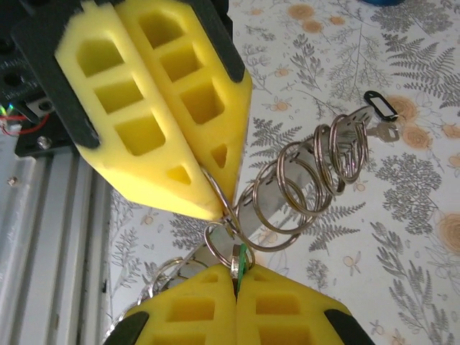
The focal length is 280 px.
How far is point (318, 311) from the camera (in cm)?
6.2
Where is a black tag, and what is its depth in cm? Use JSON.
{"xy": [387, 113], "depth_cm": 30.6}
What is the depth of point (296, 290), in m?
0.071
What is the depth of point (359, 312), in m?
0.215
